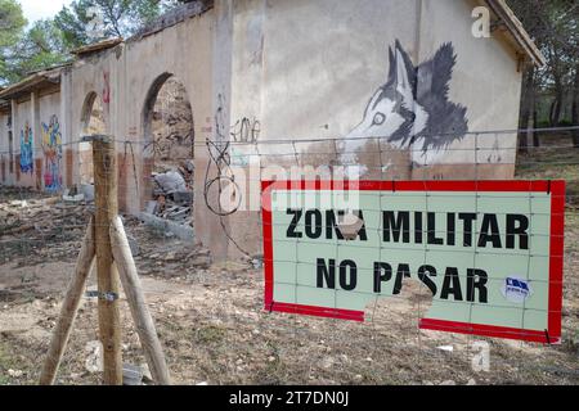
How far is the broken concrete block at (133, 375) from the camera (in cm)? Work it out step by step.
Opposite edges: (130, 363), (130, 385)
True size ~ 14.3 cm
Size in the image = 385 - 363 = 22 px
Focal length ~ 500 px
Distance from the camera = focal length * true size / size in the image = 500 * 14.3 / 22 = 325.0 cm
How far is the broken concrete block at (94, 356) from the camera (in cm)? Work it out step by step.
Opposite edges: (93, 340), (93, 373)
True size ~ 25.8 cm
Size in the image = 373 - 340 = 33 px
Distance from the camera = focal length * true size / size in the image = 500 * 25.8 / 33 = 390.9 cm
